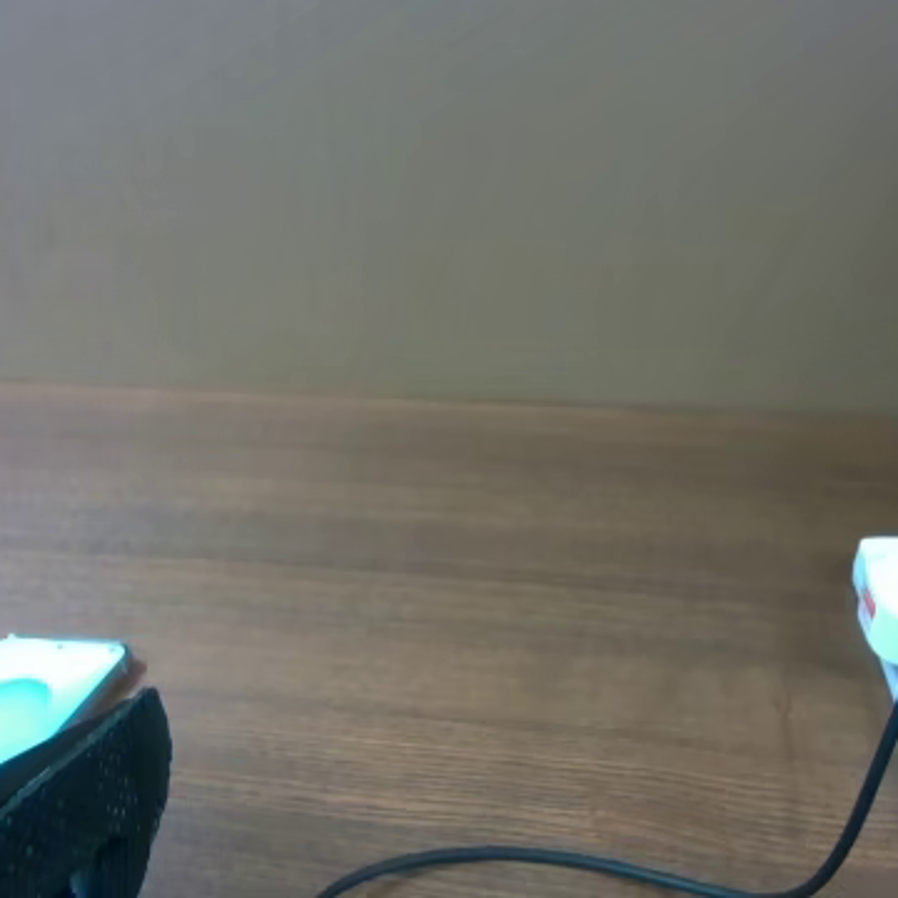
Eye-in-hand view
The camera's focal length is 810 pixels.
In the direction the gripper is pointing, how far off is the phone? around 19.6 cm
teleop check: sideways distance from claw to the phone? left: 22.7 cm
